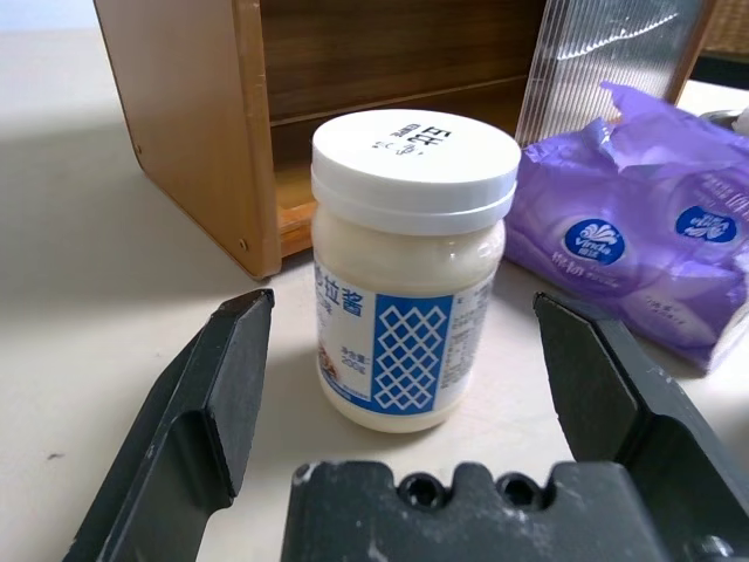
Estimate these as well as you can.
Looking at the picture, what's the actual width of the jar?
A: 3.3 cm
B: 5.1 cm
B
What's the overall length of the jar?
A: 6.2 cm
B: 10.2 cm
B
